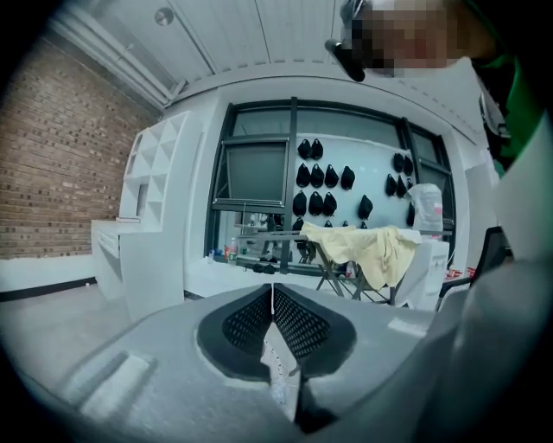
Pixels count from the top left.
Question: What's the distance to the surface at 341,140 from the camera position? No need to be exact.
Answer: 138 cm

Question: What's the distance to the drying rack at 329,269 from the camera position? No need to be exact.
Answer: 52 cm

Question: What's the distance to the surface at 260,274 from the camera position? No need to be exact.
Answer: 127 cm

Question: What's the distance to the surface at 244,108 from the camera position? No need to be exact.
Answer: 163 cm

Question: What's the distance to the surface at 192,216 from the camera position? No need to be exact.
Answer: 122 cm

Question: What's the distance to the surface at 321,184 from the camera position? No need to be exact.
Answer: 139 cm

